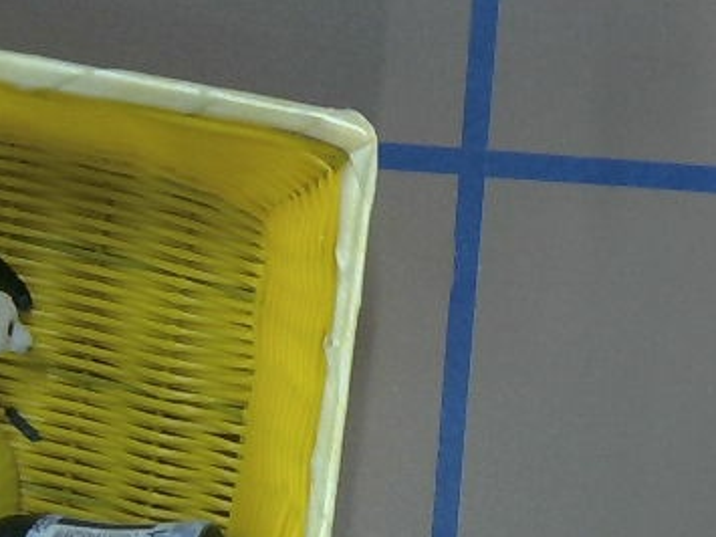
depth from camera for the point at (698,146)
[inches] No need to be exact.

Approximately 14 inches.

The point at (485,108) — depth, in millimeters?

The point at (485,108) sits about 354 millimeters away.

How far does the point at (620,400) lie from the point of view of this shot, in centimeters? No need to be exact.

Approximately 35 centimeters.

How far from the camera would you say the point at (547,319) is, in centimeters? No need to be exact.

Its depth is about 35 centimeters.

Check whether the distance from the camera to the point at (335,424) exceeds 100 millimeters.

Yes.

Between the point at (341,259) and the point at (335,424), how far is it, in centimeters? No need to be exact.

Looks like 5 centimeters.

